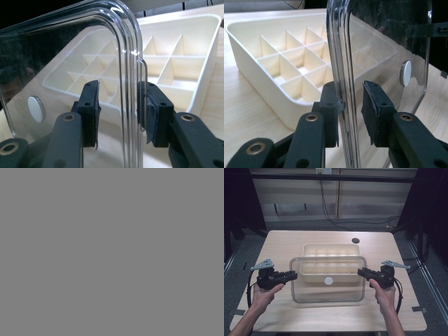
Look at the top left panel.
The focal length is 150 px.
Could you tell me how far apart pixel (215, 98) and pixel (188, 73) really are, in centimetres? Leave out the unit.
5.5
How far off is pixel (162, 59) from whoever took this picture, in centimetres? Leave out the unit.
27.4
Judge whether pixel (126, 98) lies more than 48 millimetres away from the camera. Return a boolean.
true
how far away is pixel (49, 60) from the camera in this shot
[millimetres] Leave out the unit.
194
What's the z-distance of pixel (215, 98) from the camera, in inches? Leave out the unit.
8.9
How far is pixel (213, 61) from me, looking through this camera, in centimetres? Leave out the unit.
24.3
